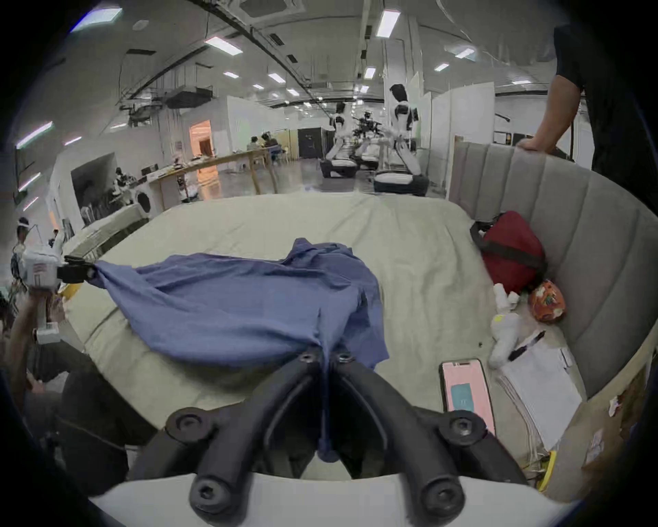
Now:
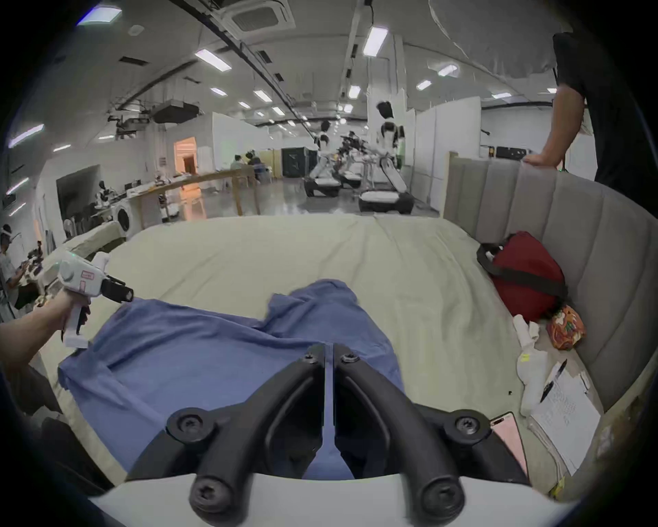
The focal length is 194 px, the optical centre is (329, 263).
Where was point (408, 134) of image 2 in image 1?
[423, 117]
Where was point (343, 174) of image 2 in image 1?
[359, 155]
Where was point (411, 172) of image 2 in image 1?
[427, 155]
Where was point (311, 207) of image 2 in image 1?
[327, 187]
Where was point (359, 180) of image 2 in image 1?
[376, 162]
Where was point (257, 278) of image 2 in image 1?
[274, 243]
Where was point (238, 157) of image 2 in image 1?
[254, 139]
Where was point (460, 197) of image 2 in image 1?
[463, 179]
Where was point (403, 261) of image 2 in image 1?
[400, 233]
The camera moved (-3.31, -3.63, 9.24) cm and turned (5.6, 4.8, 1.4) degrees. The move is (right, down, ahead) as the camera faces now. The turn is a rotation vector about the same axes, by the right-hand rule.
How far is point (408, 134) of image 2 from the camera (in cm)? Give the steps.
Match in image 1: (423, 117)
Lens distortion: too large to triangulate
Estimated depth ≈ 331.4 cm
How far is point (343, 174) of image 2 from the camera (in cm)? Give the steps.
Match in image 1: (359, 155)
Lens distortion: too large to triangulate
Estimated depth ≈ 446.8 cm
